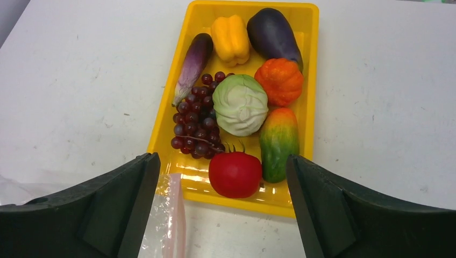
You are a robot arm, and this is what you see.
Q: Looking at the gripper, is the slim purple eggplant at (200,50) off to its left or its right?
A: Left.
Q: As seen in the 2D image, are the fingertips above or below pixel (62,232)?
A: Above.
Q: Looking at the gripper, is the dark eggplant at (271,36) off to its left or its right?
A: Right.
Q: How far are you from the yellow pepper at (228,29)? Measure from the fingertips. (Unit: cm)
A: 32.9 cm.
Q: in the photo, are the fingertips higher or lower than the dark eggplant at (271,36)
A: Lower.
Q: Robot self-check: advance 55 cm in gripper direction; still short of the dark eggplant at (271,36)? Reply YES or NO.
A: NO.
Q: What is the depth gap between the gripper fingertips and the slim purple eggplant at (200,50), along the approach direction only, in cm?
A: 30.5 cm.
